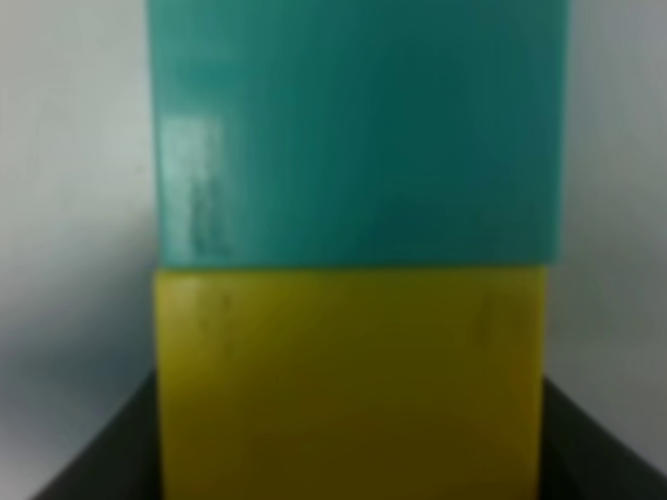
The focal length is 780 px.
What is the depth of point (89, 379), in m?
0.124
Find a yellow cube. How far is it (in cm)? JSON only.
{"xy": [350, 386], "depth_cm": 8.8}
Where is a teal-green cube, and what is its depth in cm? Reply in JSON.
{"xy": [359, 75], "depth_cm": 8.3}
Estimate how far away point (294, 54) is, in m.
0.083
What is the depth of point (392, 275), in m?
0.086
